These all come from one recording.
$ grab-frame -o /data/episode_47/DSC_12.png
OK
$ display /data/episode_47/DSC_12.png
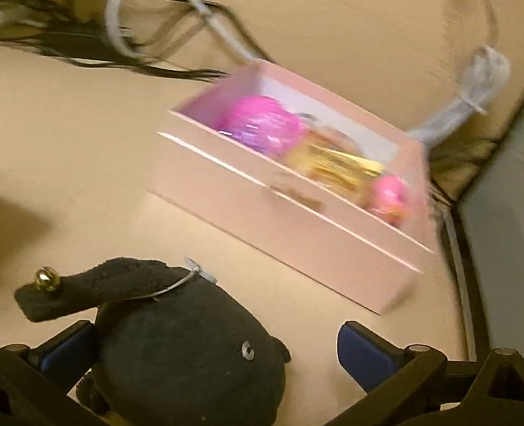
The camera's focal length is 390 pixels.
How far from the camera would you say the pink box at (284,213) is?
Around 253 mm.

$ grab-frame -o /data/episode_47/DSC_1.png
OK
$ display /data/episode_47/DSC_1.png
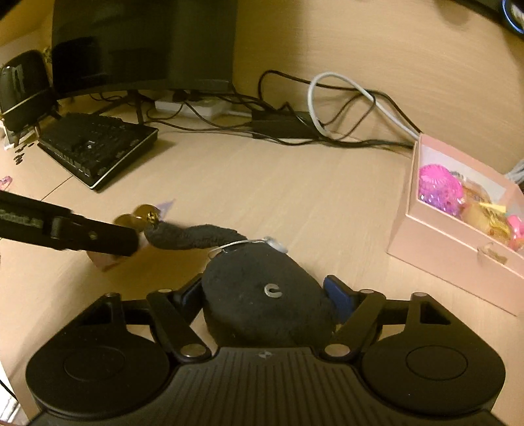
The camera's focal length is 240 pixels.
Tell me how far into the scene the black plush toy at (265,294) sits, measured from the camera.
Somewhere near 103 mm.

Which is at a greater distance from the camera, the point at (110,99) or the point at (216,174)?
The farther one is the point at (110,99).

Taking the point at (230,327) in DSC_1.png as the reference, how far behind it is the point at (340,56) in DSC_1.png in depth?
Roughly 216 mm farther from the camera.

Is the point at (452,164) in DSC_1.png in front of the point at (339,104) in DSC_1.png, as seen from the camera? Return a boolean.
true

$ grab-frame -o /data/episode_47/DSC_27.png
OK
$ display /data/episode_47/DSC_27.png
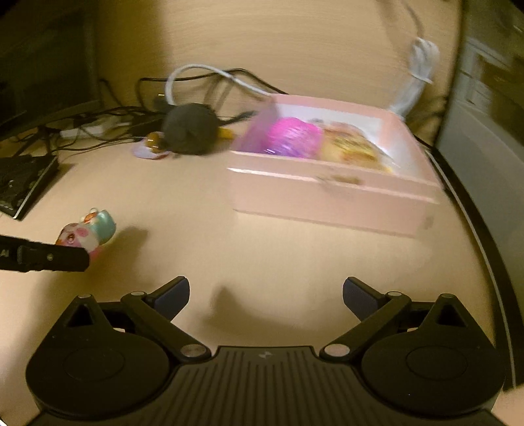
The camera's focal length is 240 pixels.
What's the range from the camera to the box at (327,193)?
211 mm or so.

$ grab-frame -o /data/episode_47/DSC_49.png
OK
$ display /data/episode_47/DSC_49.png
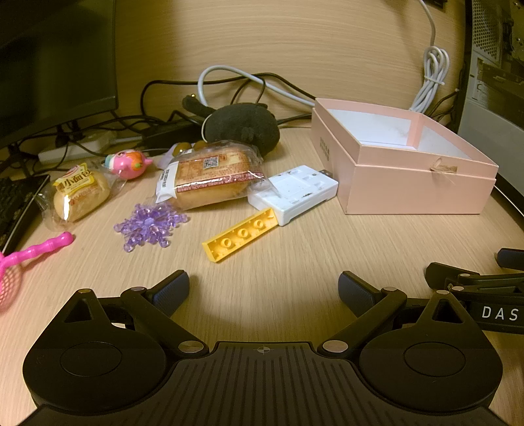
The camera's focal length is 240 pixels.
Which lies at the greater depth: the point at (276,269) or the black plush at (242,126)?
The black plush at (242,126) is further away.

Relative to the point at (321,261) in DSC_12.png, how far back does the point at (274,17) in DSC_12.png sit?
Around 151 mm, I think.

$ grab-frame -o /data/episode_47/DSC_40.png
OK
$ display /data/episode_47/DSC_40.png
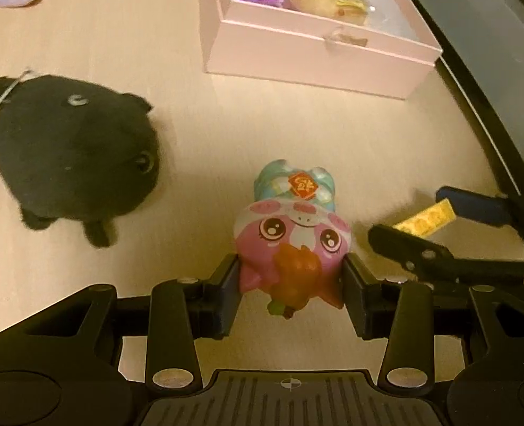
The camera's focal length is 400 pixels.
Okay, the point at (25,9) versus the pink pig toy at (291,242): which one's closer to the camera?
The pink pig toy at (291,242), by the look of it.

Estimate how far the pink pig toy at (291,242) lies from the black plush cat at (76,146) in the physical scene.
Straight line: 100 mm.

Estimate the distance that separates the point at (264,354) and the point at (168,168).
About 123 mm apart.

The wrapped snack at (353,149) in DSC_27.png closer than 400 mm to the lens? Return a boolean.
true

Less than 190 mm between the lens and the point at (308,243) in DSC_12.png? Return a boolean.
false

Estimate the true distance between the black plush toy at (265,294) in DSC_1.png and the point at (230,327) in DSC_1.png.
approx 20 mm

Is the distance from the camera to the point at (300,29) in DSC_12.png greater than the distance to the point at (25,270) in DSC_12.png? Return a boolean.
true

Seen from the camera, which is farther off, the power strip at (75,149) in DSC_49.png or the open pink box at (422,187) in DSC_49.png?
Probably the power strip.

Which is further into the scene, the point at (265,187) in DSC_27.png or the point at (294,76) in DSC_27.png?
The point at (294,76) in DSC_27.png is deeper.

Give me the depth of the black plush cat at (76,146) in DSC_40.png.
About 160 mm from the camera.

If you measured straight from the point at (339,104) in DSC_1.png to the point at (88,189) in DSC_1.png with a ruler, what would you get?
approx 419 mm

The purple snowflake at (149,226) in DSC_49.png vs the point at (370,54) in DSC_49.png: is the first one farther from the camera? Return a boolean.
false

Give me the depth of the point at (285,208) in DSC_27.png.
233 mm.

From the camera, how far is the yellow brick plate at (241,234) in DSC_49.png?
Close to 187 mm.

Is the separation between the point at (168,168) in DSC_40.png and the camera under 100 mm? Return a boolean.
false

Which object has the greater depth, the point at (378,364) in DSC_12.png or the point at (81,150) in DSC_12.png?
The point at (81,150) in DSC_12.png, by depth.

